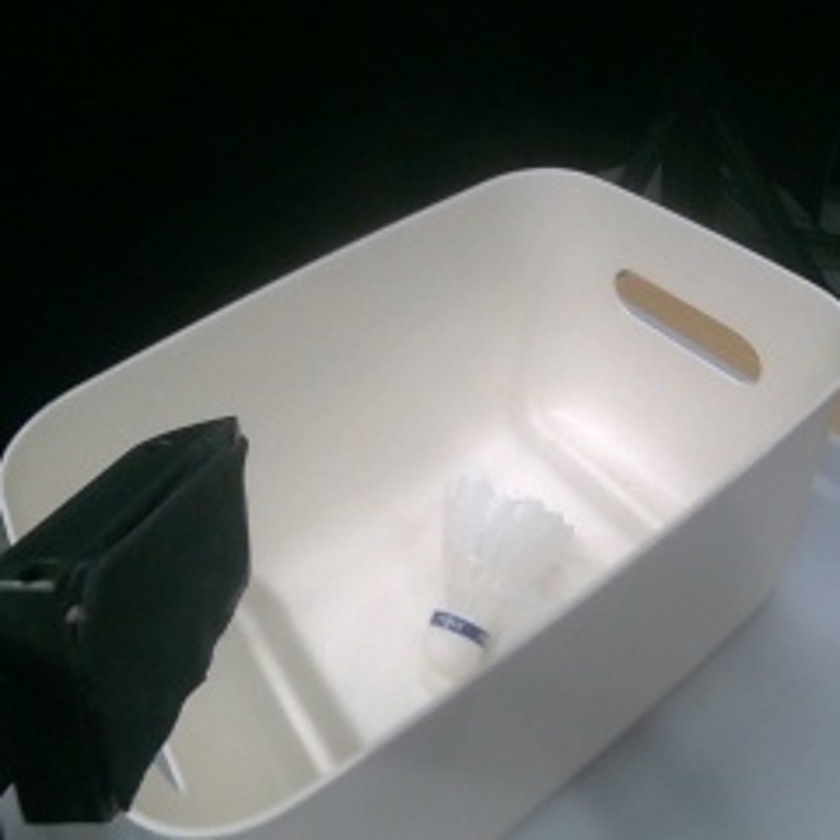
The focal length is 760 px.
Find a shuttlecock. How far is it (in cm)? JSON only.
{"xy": [505, 544], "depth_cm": 37.8}
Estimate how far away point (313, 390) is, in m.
0.339
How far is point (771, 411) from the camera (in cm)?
30.3
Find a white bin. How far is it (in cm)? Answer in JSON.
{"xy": [453, 355], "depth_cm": 38.2}
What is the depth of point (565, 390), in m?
0.409
